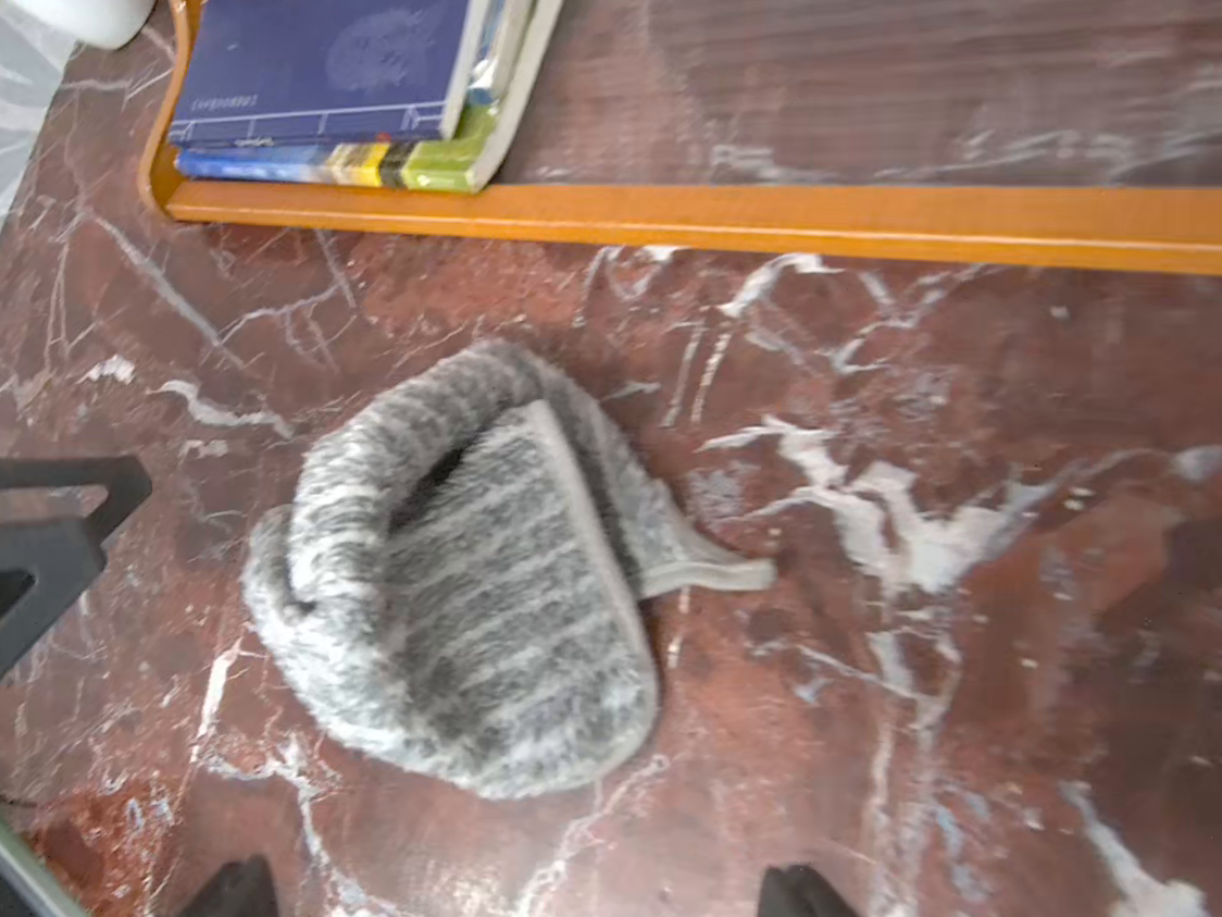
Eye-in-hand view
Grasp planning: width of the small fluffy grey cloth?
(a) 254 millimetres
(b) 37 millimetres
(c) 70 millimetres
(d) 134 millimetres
d
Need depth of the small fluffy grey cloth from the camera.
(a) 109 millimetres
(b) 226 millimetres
b
